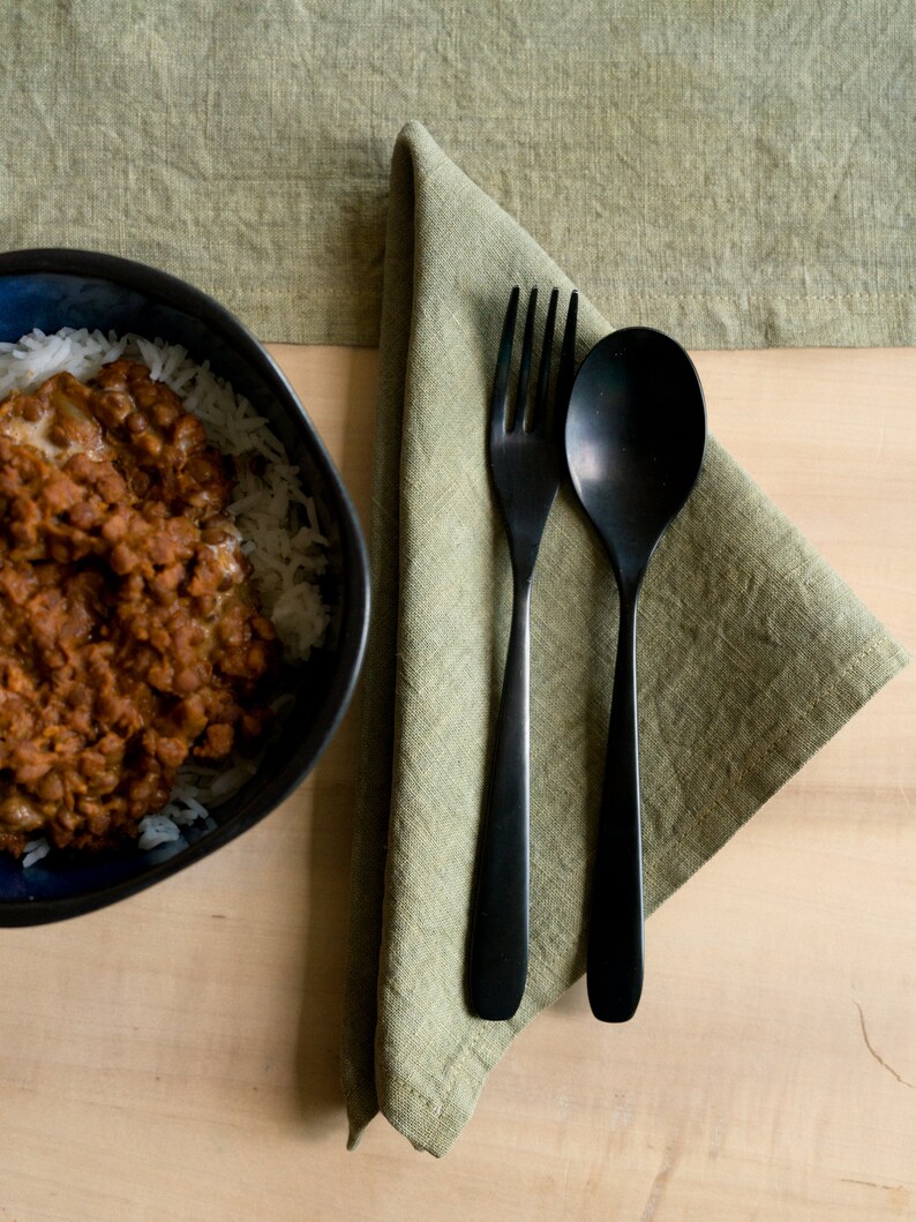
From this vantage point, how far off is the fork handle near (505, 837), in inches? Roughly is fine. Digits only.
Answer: 18
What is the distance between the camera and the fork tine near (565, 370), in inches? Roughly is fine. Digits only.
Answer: 18
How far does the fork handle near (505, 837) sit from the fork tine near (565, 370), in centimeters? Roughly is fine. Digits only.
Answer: 13
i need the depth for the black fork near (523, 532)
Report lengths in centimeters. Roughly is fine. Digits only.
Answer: 46
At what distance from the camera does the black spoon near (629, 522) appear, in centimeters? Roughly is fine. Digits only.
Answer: 46
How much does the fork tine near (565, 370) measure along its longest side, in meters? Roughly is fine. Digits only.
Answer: 0.05
